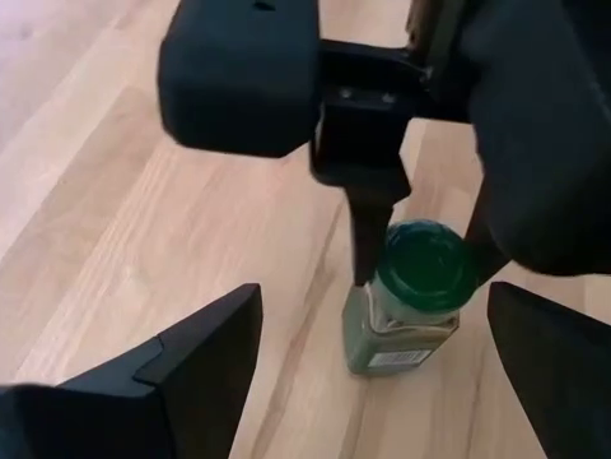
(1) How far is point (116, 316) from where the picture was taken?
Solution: 25.5 cm.
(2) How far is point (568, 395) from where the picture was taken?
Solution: 7.1 cm.
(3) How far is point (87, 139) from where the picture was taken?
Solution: 30.9 cm.
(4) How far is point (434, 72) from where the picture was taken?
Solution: 10.7 cm.
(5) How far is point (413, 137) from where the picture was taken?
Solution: 33.1 cm.
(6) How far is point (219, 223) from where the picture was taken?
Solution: 28.7 cm.
